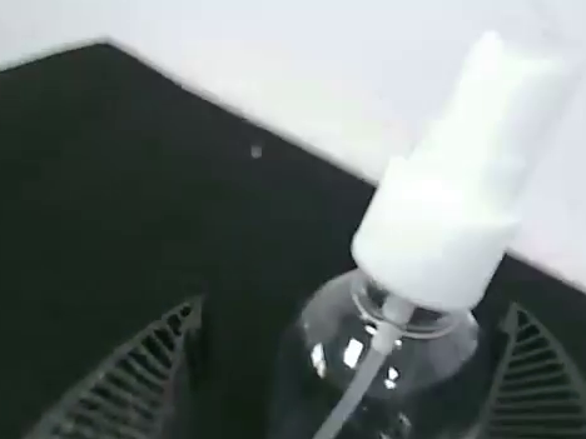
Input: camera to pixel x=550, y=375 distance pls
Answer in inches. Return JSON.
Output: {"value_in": 3.9}
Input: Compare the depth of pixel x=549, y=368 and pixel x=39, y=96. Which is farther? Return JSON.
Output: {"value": "pixel x=39, y=96"}
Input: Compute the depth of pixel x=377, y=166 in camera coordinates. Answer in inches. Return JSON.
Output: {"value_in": 13.2}
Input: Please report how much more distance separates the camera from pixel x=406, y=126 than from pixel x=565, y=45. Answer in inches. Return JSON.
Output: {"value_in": 2.3}
